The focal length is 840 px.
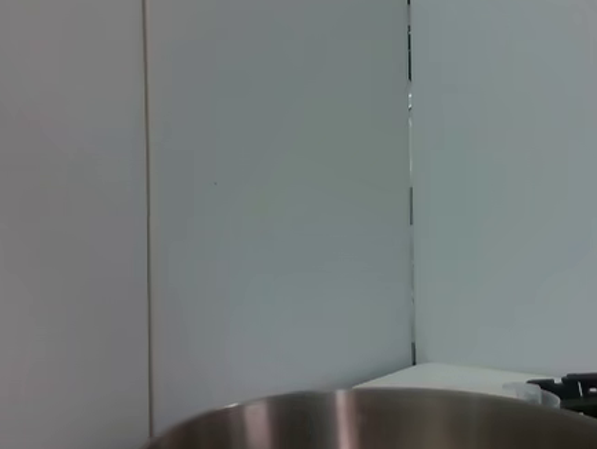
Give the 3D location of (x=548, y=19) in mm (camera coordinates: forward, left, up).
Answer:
(861, -256, 210)

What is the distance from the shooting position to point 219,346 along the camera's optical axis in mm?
720

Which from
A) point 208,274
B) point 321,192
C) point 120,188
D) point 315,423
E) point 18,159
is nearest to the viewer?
point 315,423

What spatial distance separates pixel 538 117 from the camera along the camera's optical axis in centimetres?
87.2

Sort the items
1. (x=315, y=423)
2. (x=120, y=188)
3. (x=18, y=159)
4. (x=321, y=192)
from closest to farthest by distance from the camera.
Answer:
(x=315, y=423), (x=18, y=159), (x=120, y=188), (x=321, y=192)

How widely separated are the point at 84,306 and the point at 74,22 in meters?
0.204

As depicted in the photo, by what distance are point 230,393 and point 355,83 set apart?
1.143 feet

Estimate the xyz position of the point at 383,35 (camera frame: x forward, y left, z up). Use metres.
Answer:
(0.913, -0.093, 0.208)

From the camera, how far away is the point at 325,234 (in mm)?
837

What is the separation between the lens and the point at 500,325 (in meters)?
0.911

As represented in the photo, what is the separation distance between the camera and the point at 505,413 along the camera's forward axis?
1.400ft

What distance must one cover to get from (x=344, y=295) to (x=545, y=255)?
0.700ft

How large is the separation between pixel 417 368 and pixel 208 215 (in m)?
0.351

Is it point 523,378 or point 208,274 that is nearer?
point 208,274

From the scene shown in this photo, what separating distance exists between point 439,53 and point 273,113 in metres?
0.259

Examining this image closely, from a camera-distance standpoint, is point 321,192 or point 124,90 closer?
point 124,90

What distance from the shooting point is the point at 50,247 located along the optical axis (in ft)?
1.917

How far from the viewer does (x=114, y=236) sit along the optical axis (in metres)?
0.628

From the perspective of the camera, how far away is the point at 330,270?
0.844 meters

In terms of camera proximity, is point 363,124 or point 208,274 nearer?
point 208,274

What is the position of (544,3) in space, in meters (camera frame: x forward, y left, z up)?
(0.861, -0.252, 0.228)

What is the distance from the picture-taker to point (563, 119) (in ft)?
2.812

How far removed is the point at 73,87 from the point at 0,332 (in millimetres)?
177
